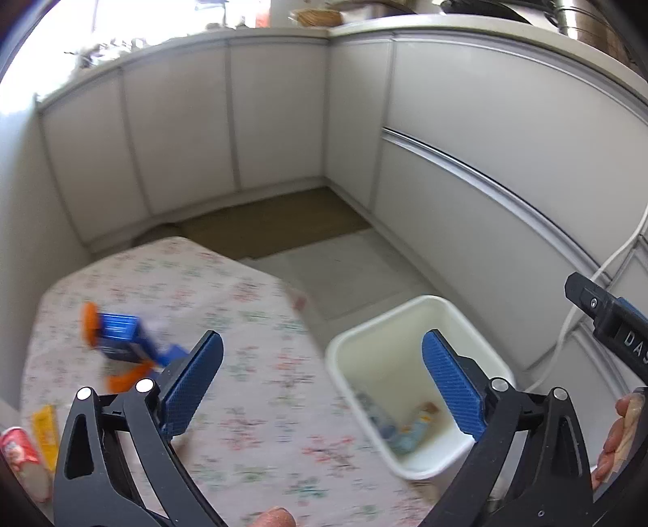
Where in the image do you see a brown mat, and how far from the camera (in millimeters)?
[276,223], 962 millimeters

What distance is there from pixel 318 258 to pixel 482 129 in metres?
0.62

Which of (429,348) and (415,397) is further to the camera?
(415,397)

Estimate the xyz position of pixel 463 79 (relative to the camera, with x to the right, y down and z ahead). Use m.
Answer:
(0.305, -0.409, 0.370)

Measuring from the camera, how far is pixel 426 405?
0.43 meters

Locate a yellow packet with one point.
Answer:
(47,428)

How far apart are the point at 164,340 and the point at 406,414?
466 mm

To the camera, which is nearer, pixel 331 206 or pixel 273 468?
pixel 273 468

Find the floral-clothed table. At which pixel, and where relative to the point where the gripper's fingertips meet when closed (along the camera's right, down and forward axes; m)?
[243,308], offset (-0.118, 0.028, 0.220)

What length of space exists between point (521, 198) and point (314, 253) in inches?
25.27

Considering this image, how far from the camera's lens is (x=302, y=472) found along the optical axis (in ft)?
0.63

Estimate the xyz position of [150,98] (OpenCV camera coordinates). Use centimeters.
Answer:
(-60.2, -57.8, 55.8)

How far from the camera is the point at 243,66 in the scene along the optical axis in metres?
0.65

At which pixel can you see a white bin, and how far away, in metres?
[338, 357], 0.310 metres

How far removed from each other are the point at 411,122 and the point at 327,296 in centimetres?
54.3

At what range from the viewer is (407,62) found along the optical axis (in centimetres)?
47.5

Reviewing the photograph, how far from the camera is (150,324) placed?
0.31 metres

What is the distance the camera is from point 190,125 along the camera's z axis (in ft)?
2.32

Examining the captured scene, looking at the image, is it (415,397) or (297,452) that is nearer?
(297,452)

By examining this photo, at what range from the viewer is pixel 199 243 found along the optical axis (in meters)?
0.86

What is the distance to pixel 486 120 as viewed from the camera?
1.227 ft
